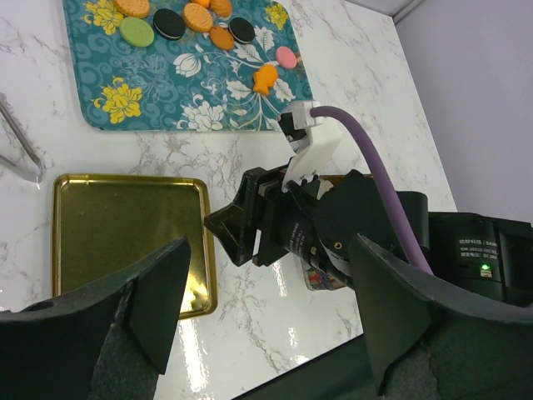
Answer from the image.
Is there more horizontal room between the tray at (112, 220) and the left edge of the photo than between it and the right edge? Return JSON. Answer: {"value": "no"}
The green cookie at (136, 31) would vanish from the frame earliest under a pan in which direction, right or left? Return JSON. Answer: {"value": "right"}
